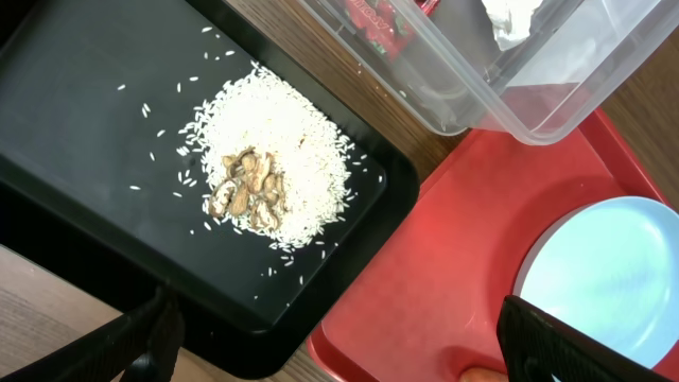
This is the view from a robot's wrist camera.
Question: Compute the position of the white tissue relative to the camera in mm. Axis convention: x forward, y right, z up.
Answer: 230, 115, 109

